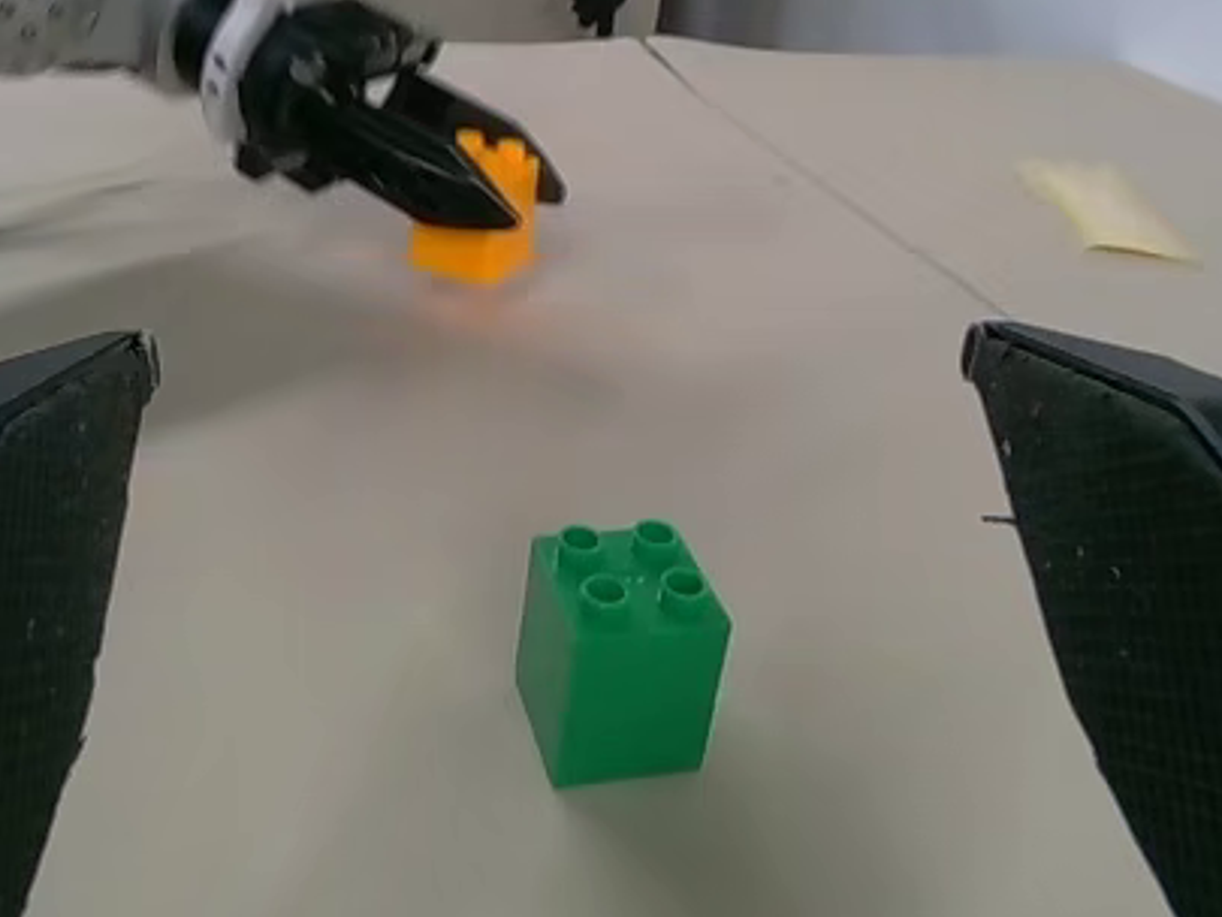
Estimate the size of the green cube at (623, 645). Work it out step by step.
True span ≈ 4.8 cm
Edges: (614, 528), (634, 775)
Span in pixels = √((634 - 614)² + (775 - 528)²) = 248 px
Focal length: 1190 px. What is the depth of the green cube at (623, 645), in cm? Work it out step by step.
Depth = focal length · true span / span in pixels = 1190 · 4.8 / 248 = 23.0 cm
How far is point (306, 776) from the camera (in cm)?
22.7
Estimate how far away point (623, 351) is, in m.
0.394
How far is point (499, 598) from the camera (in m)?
0.278
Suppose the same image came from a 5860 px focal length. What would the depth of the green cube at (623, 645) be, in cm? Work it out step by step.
Depth = focal length · true span / span in pixels = 5860 · 4.8 / 248 = 113.4 cm
